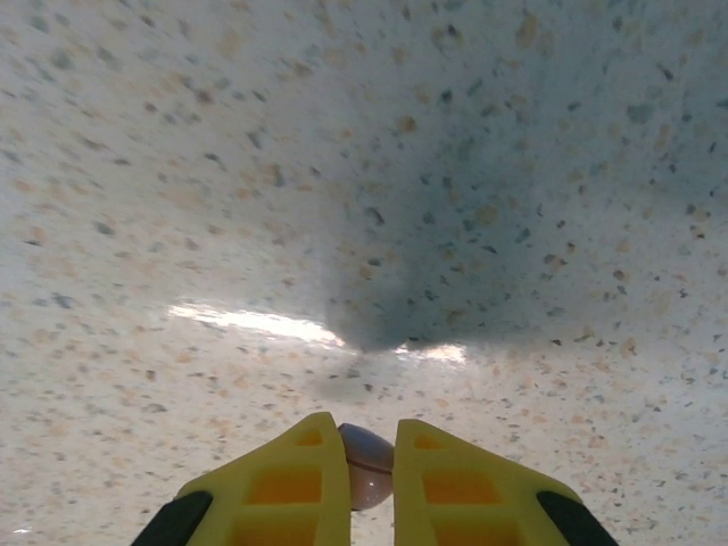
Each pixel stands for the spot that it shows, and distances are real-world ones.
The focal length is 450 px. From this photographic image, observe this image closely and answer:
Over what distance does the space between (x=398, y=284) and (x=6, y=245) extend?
9.6cm

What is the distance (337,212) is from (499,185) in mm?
34

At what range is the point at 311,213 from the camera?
0.096m

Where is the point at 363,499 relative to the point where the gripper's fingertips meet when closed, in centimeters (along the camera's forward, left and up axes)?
(0.0, 0.2, -1.2)

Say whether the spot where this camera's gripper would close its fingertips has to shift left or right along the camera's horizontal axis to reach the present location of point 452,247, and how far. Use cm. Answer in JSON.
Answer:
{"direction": "right", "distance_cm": 1.7}

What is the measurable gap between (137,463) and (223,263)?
80mm

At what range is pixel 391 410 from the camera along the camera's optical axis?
118 millimetres

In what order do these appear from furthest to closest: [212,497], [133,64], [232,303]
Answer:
[232,303] → [133,64] → [212,497]

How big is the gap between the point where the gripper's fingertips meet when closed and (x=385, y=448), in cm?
0.3

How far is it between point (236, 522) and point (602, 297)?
3.32 inches

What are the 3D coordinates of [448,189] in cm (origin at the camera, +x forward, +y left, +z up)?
(9.1, -1.7, 1.8)

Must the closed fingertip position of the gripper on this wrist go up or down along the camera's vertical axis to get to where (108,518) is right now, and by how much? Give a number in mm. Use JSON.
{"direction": "down", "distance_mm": 48}

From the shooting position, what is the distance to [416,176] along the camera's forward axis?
0.090 metres

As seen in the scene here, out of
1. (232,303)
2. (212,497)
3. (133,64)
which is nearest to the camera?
(212,497)

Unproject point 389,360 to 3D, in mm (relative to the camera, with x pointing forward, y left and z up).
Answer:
(111, -6, -20)

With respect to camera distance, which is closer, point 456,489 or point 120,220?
point 456,489

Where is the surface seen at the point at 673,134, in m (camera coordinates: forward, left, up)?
(0.082, -0.057, 0.027)

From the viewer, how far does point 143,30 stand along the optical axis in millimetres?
84

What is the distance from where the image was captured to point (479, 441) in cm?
11.9

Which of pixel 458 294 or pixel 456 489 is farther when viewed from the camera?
pixel 458 294

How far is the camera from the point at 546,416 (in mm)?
113

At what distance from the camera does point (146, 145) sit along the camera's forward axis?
0.093 meters

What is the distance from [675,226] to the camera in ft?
0.293

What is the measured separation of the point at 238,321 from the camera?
11.0 centimetres

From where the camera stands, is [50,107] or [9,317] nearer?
[50,107]

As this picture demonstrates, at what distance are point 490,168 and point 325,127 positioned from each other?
0.034m

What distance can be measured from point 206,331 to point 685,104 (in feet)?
0.371
